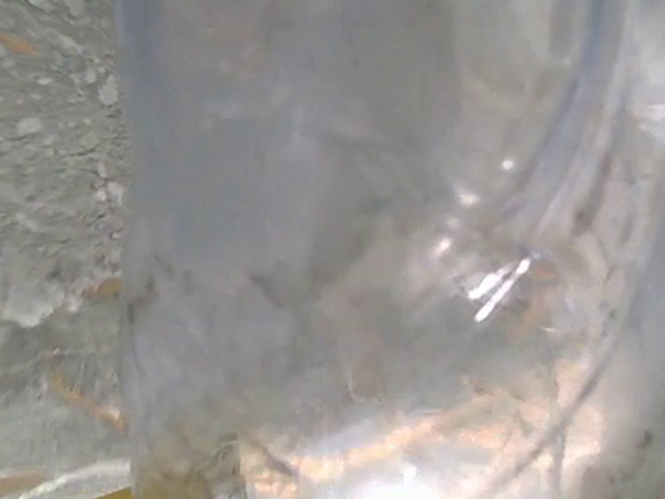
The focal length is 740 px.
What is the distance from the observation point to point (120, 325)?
0.142 m

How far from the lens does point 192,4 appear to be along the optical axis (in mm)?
92

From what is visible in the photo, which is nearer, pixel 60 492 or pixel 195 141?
pixel 195 141

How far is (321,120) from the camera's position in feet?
0.268

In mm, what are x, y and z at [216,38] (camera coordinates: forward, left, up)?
(91, 14, 26)

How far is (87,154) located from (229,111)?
0.194ft

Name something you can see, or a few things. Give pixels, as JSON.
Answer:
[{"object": "clear bottle", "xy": [413, 220]}]

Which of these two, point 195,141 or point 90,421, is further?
point 90,421

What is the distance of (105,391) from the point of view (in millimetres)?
146

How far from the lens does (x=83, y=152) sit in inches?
5.47

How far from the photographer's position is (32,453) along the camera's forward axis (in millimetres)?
146

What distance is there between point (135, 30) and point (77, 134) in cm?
2.3

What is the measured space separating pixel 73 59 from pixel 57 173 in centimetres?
2.1

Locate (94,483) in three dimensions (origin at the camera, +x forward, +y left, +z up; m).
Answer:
(0.148, 0.047, -0.046)

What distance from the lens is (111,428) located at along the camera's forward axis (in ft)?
0.483

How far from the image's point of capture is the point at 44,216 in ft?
0.459
